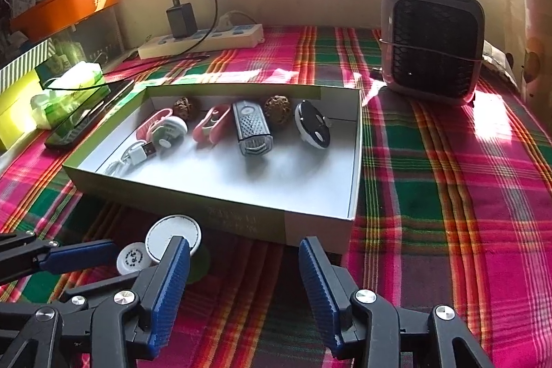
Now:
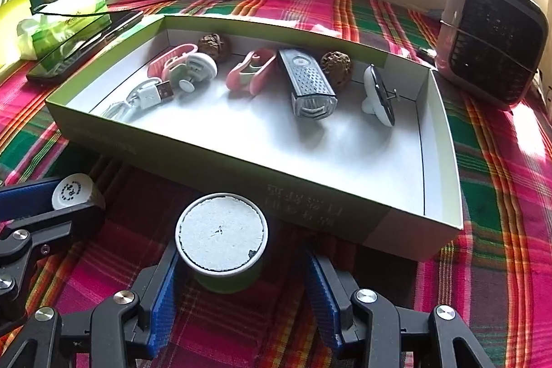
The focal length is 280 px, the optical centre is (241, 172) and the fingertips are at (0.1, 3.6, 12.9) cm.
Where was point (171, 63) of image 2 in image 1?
[153, 126]
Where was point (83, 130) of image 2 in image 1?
[93, 184]
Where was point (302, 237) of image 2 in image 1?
[242, 244]
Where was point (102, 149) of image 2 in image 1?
[107, 197]
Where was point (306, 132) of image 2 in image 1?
[252, 166]
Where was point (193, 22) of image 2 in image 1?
[168, 89]
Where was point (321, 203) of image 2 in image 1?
[243, 216]
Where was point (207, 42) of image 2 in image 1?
[178, 106]
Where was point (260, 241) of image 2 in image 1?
[195, 243]
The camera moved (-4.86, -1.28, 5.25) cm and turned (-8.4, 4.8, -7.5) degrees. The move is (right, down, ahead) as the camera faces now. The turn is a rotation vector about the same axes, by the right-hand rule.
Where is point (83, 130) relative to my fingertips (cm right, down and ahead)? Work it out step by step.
Same point in image 1: (93, 184)
Lens distortion: too large to triangulate
Depth by eye ≈ 14.7 cm
Right of the camera ≈ -9.5 cm
Down from the camera ≈ -2.6 cm
Offset = (right, down, depth) - fingertips = (-9.5, -2.6, 14.7) - (0.1, 3.6, 12.9) = (-9.6, -6.2, 1.8) cm
Between the fingers? no
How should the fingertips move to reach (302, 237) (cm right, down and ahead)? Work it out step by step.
Same point in image 1: (242, 244)
Lens distortion: small
Corrected for the turn = (242, 244) rotated by (8.4, -4.8, 7.5) degrees = (212, 200)
Shift in x = 212 - 302 = -90 px
Pixels from centre = 212 - 241 = -29 px
Depth = (focal length · move right - pixels from centre · move ahead) / shift = (280 · (-4.86) - (-29) · 5.25) / (-90) = (-1360.8 - (-152.25)) / (-90) = -1208.55 / (-90) = 13.4 cm
Right of the camera = (x - centre x) · depth / focal length = (302 - 241) · 13.4 / 280 = 2.9 cm
Down from the camera = (y - centre y) · depth / focal length = (237 - 172) · 13.4 / 280 = 3.1 cm
Offset = (right, down, depth) - fingertips = (2.9, 3.1, 13.4) - (0.1, 3.6, 12.9) = (2.8, -0.5, 0.5) cm
Between the fingers? maybe
